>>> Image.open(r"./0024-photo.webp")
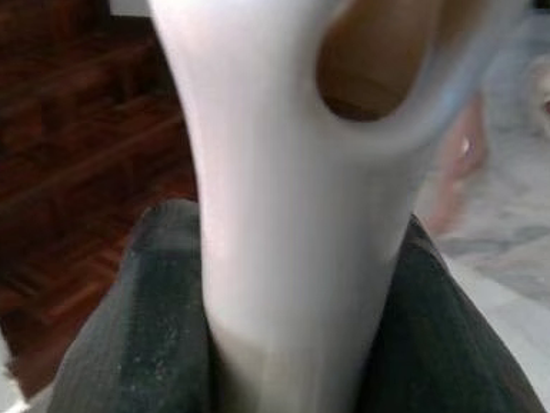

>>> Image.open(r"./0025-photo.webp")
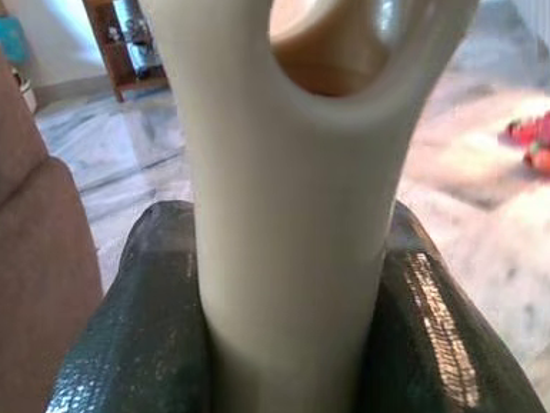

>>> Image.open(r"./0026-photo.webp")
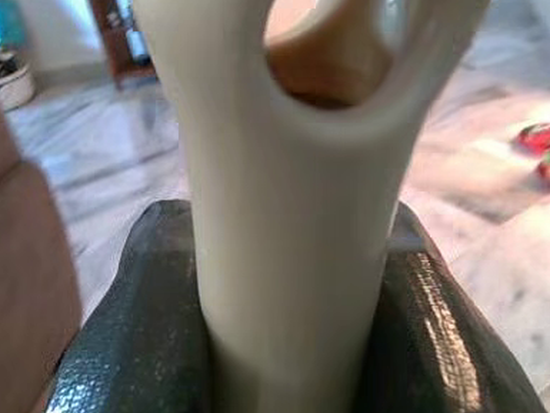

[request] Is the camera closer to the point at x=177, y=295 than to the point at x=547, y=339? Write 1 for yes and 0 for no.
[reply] 1
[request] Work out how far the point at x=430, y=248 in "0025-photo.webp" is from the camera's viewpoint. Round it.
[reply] Approx. 8 centimeters.
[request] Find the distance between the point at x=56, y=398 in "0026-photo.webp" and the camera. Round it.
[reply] Approx. 5 centimeters.
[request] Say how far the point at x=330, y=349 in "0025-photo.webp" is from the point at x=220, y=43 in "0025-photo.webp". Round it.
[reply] Approx. 4 centimeters.
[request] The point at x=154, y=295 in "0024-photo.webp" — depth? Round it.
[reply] Approx. 6 centimeters.
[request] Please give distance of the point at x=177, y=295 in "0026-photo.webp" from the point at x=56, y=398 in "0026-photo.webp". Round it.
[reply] Approx. 2 centimeters.
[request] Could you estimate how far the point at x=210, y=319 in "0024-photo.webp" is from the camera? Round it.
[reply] Approx. 7 centimeters.
